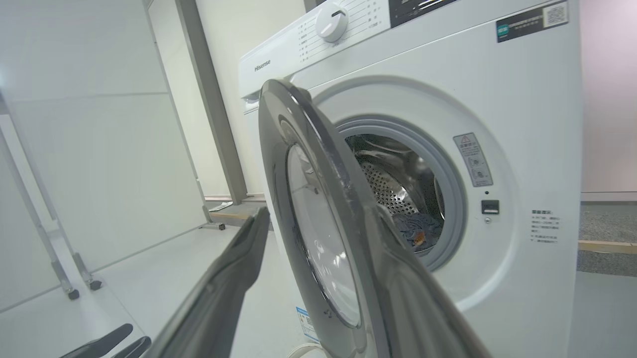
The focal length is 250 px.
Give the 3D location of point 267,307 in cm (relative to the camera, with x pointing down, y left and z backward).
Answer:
(54.1, 20.3, -102.7)

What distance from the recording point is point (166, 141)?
1839mm

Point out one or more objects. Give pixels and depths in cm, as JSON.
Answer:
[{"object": "steel drum", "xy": [387, 183], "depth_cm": 83.9}]

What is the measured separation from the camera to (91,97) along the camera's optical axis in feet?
4.86

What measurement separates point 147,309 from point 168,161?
3.531 ft

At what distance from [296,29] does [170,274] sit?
159.6 centimetres

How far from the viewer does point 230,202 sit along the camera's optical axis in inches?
94.34

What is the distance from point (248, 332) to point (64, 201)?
54.01 inches

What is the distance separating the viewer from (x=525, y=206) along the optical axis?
32.0 cm

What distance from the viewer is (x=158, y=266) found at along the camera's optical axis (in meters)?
1.65

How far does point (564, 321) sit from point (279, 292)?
38.86 inches

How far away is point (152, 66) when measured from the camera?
1.69 metres

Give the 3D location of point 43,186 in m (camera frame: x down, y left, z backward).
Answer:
(0.042, 1.495, -1.284)

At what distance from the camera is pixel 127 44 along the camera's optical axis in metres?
1.58

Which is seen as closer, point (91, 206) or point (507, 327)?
point (507, 327)

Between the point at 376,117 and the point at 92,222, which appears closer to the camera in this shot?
the point at 376,117

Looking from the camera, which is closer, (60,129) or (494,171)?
(494,171)

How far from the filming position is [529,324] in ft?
1.16
